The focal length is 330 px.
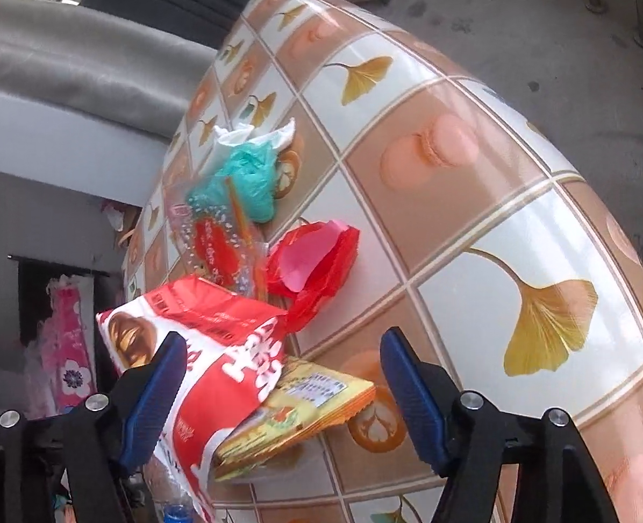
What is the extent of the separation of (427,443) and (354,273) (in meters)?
0.13

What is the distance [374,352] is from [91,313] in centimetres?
239.5

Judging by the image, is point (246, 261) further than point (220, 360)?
Yes

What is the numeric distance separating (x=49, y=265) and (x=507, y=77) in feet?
9.07

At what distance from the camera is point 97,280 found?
2.11 metres

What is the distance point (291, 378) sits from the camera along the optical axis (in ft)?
0.59

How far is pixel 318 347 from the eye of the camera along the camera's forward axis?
20.9cm

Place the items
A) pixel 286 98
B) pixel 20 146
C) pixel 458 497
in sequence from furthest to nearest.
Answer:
pixel 20 146 → pixel 286 98 → pixel 458 497

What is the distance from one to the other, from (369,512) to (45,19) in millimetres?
1078

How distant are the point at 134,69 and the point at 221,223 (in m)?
0.76

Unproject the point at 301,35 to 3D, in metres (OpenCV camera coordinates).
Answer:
(-0.014, -0.237, 0.289)

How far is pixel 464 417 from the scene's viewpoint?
7.3 centimetres

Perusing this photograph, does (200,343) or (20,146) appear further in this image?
(20,146)

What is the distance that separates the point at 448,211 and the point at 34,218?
2.35 metres

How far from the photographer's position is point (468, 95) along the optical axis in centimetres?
16.4

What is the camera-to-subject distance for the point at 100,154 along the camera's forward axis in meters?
0.85

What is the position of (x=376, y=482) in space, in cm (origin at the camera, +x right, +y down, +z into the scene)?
(3.6, 13.0, 16.2)

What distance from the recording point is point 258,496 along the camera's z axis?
0.22 metres

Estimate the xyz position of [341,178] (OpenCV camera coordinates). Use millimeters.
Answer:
(14, -56, 221)

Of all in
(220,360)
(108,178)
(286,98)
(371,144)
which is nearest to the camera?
(220,360)

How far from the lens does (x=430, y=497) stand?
0.14 m

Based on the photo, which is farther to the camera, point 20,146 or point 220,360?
point 20,146

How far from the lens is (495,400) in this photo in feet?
0.42
